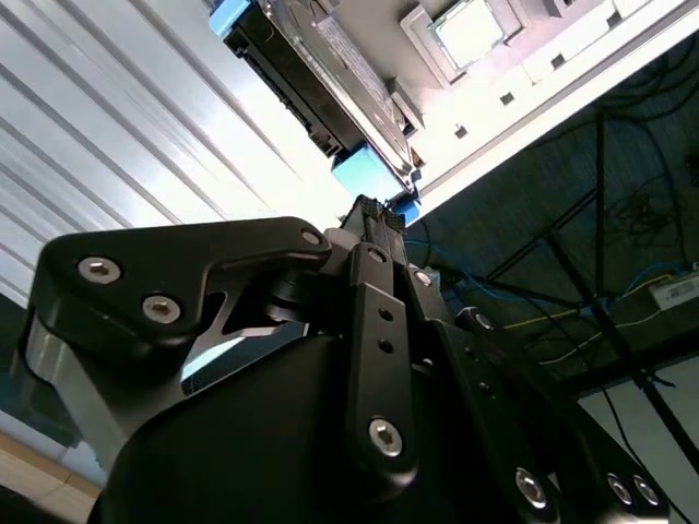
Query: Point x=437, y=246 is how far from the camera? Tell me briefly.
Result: About 130.0 centimetres from the camera.
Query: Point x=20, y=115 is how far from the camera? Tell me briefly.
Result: About 34.0 centimetres from the camera.
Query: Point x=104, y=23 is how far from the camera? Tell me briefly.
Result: About 30.1 centimetres from the camera.
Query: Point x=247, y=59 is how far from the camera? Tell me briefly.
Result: About 16.8 centimetres from the camera.
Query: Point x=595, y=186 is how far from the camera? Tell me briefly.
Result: About 116.5 centimetres from the camera.
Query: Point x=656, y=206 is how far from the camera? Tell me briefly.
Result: About 119.3 centimetres from the camera.
